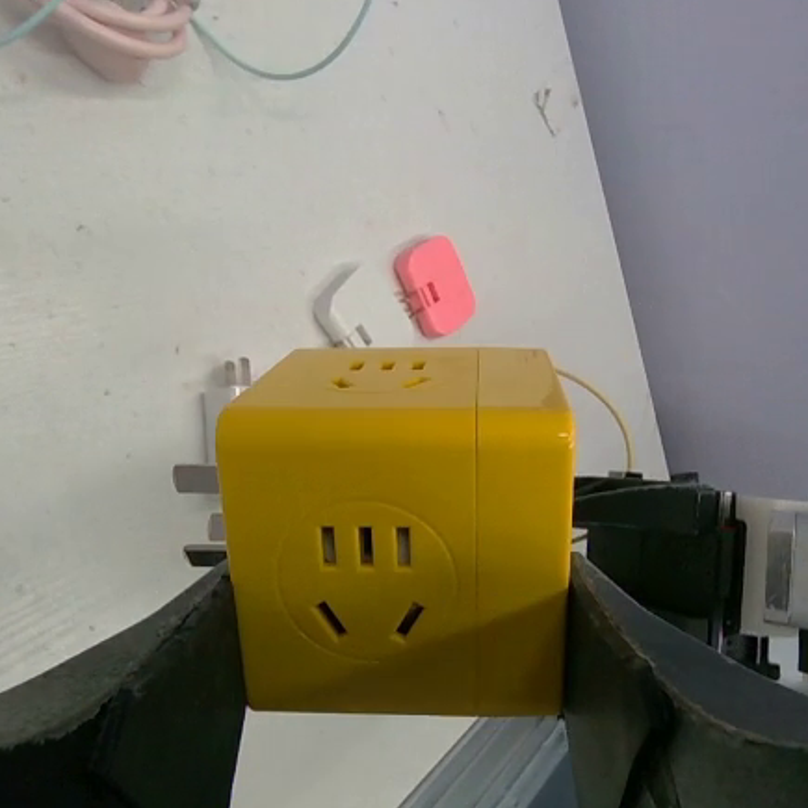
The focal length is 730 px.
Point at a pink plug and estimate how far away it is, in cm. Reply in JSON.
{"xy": [431, 275], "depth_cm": 50.9}
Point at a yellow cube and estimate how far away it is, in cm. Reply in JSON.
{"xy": [398, 480], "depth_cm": 11.4}
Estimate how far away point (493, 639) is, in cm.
12.3
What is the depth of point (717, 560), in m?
0.305
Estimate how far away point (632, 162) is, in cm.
80.8
